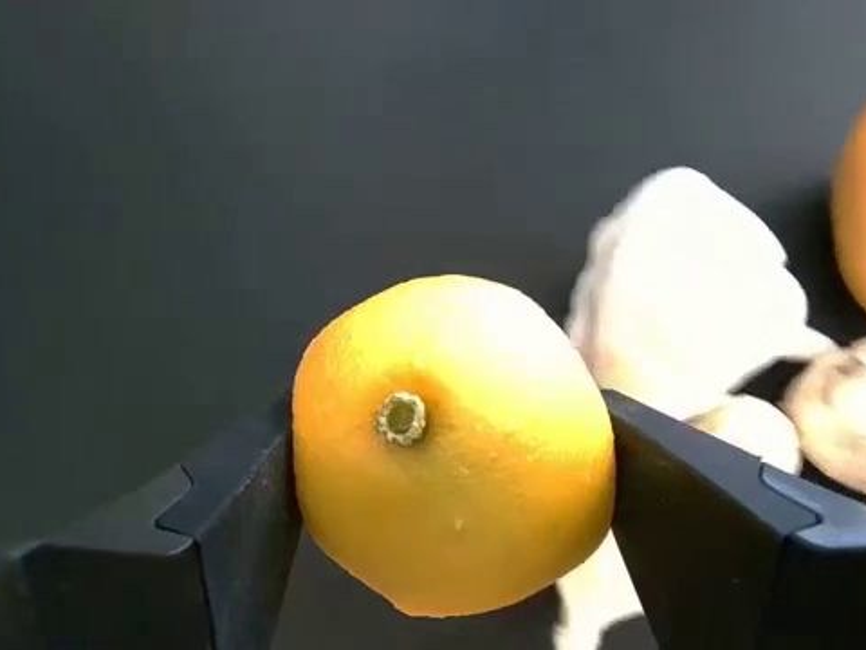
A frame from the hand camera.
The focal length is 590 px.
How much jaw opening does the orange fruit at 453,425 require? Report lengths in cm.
4.6 cm.
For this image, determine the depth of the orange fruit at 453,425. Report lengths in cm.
7.9 cm.
